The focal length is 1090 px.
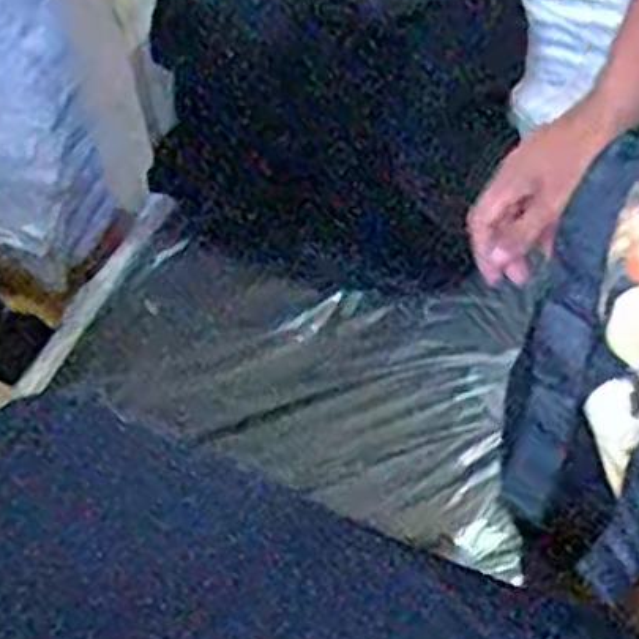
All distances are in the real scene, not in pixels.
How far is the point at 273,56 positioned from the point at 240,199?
205 mm

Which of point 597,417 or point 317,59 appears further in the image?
point 317,59

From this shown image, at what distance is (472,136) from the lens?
4.832 feet

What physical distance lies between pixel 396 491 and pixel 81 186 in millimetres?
885

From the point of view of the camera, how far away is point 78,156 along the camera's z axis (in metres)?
1.887

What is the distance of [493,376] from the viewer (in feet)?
4.667

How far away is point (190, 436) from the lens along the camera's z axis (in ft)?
4.598

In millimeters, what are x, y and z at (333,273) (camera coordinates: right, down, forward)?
(21, -64, 1524)

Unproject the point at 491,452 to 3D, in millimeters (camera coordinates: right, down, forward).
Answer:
(217, 168, 1357)

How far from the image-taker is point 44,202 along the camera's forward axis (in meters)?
1.873

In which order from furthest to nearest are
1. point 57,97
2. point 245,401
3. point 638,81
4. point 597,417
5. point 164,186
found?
point 57,97 → point 164,186 → point 245,401 → point 638,81 → point 597,417

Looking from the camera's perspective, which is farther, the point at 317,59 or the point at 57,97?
the point at 57,97

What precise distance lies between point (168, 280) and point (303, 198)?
225 millimetres

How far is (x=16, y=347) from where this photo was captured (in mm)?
1909

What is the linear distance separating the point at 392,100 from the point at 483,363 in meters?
0.383

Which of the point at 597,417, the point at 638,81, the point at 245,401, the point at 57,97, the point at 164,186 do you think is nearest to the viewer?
the point at 597,417

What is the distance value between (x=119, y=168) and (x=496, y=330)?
32.39 inches

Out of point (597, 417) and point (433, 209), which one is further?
point (433, 209)

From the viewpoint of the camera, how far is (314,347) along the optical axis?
147.1 centimetres

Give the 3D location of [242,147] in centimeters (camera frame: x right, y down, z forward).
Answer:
(-10.8, -24.2, 155.4)

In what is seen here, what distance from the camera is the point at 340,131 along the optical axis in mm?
1519

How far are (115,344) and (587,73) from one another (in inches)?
29.16

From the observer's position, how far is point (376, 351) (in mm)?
1457
